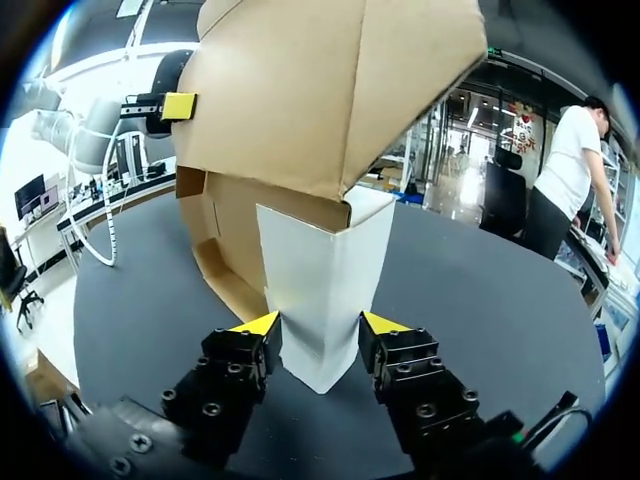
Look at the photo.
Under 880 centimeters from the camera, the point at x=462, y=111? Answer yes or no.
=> Yes
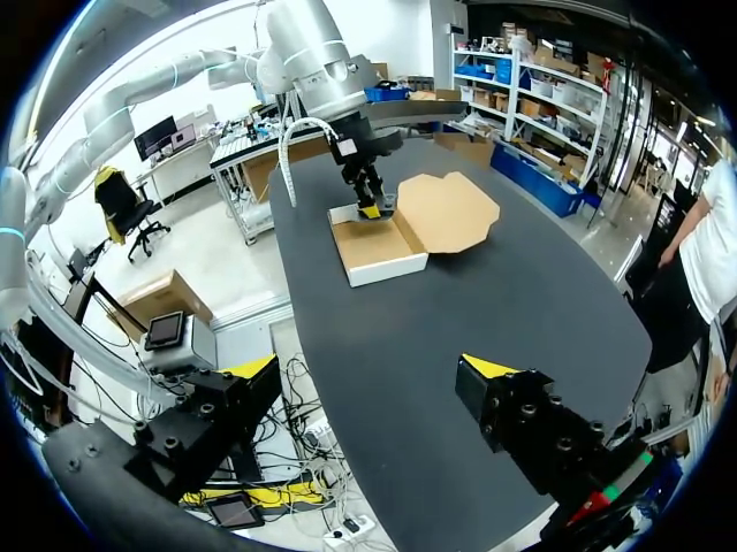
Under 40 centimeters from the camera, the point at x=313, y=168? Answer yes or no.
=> No
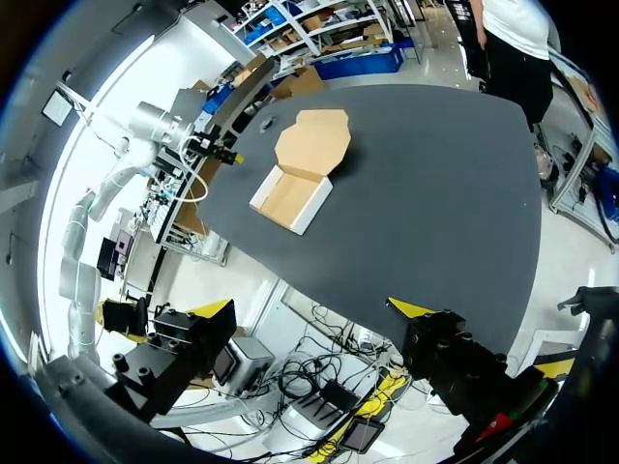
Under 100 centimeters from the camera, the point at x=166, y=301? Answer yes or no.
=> No
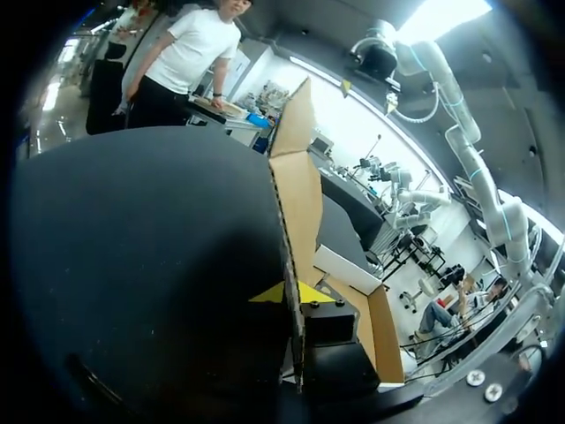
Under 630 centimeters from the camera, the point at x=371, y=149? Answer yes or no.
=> Yes
